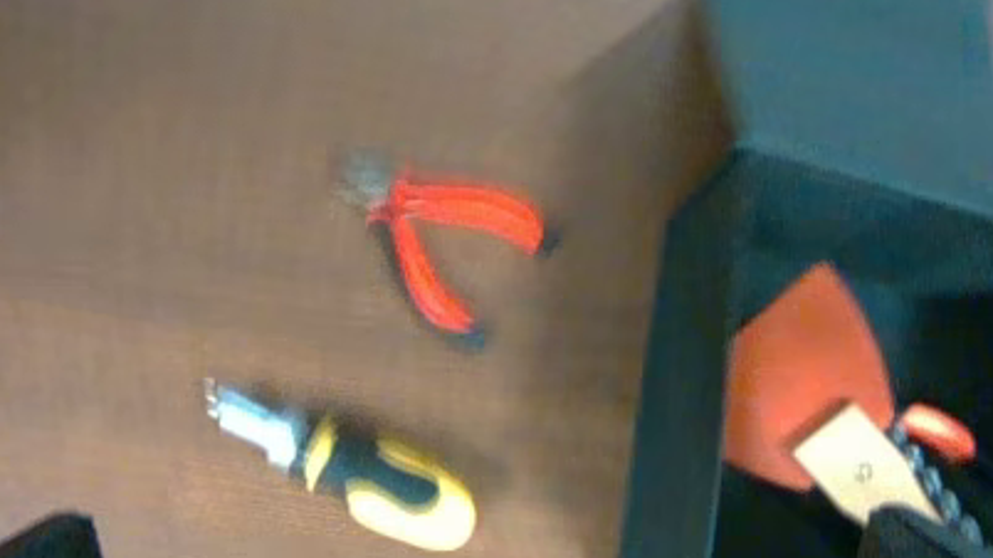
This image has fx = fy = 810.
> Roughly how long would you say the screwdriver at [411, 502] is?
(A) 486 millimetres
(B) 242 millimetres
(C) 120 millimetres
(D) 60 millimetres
C
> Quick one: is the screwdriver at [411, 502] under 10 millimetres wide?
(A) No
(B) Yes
A
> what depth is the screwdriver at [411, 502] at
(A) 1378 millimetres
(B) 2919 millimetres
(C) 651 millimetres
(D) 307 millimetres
D
